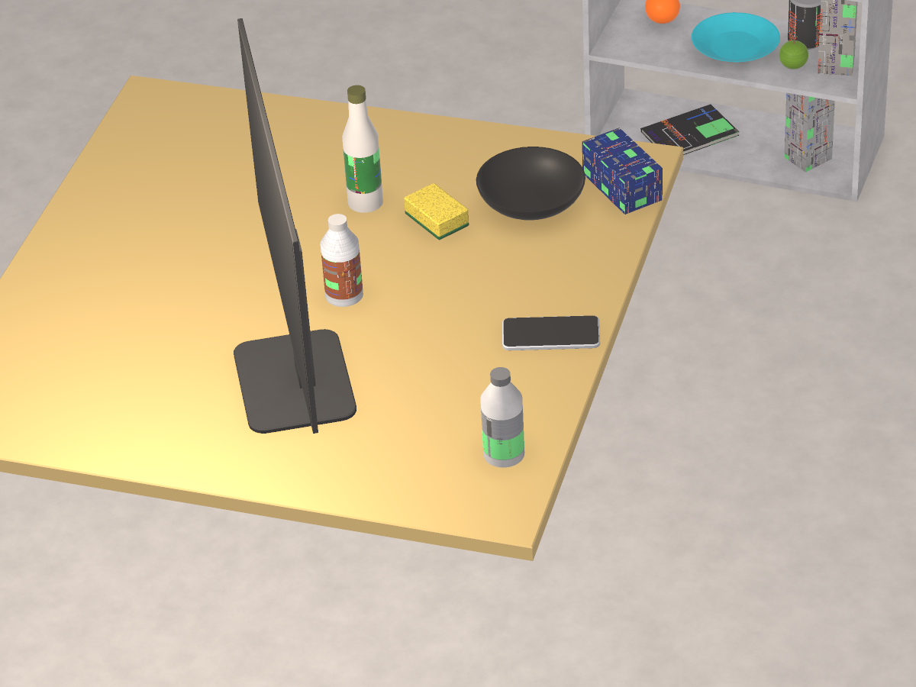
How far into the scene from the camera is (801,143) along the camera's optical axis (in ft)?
19.243

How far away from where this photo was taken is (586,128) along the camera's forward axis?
5.958 metres

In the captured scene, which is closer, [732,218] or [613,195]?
[613,195]

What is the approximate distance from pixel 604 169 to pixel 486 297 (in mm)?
336

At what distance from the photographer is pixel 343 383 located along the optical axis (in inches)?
174.76

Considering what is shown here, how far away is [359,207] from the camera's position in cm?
478.5

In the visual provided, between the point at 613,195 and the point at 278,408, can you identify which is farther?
the point at 613,195

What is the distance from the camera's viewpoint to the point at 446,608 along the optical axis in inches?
196.46

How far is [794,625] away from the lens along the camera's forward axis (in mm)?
4920

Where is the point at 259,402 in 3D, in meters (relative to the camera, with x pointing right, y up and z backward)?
(-0.309, -0.092, -4.413)

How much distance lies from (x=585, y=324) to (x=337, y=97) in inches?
71.54

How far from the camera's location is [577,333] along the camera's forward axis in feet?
14.791

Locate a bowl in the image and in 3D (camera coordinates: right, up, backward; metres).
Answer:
(530, 182), at (0.124, 0.274, -4.825)

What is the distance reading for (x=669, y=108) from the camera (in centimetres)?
609.5

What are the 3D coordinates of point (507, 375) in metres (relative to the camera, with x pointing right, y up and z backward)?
(0.074, -0.047, -4.205)

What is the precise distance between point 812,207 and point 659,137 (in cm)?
38.2

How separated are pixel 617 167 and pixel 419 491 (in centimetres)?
77.9

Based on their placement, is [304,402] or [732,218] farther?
[732,218]
